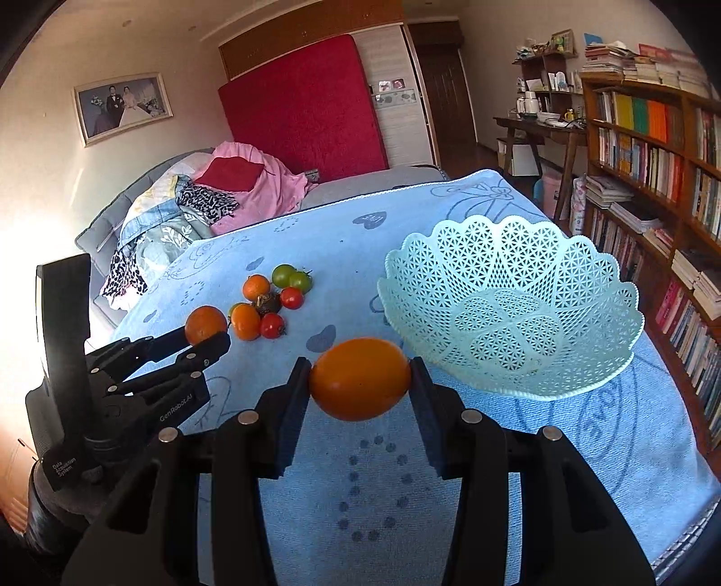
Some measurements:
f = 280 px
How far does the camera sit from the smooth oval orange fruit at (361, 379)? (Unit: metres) The camera is 0.105 metres from the smooth oval orange fruit at (361, 379).
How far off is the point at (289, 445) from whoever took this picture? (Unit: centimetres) I'd say 7.7 centimetres.
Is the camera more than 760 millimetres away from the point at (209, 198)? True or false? true
